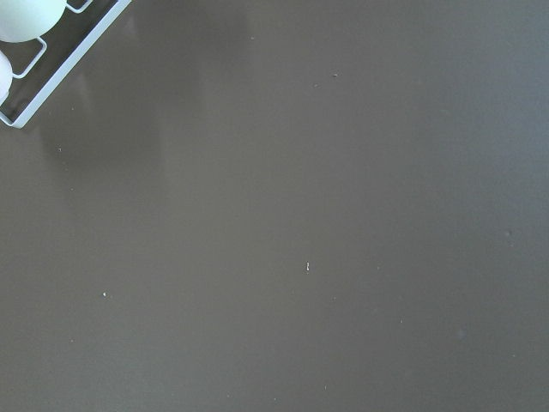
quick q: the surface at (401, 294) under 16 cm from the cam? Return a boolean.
false

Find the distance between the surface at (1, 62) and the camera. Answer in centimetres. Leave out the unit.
31.9

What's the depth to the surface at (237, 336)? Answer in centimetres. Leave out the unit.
40.0

